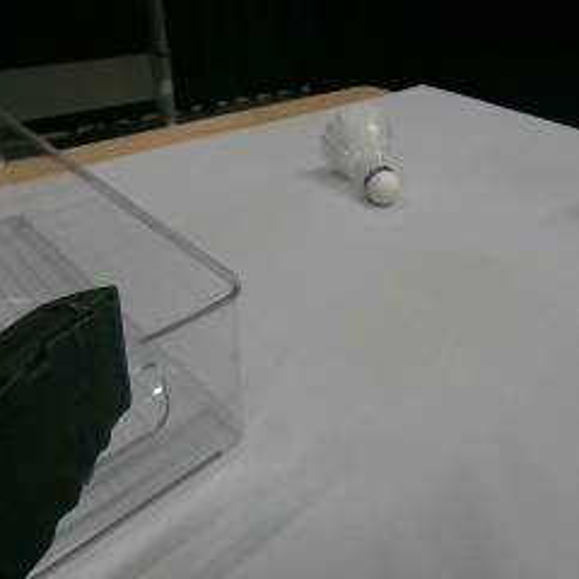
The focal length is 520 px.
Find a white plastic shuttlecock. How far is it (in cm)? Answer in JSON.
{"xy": [358, 131], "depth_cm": 41.1}
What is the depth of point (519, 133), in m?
0.570
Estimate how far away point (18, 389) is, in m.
0.064
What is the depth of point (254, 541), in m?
0.184
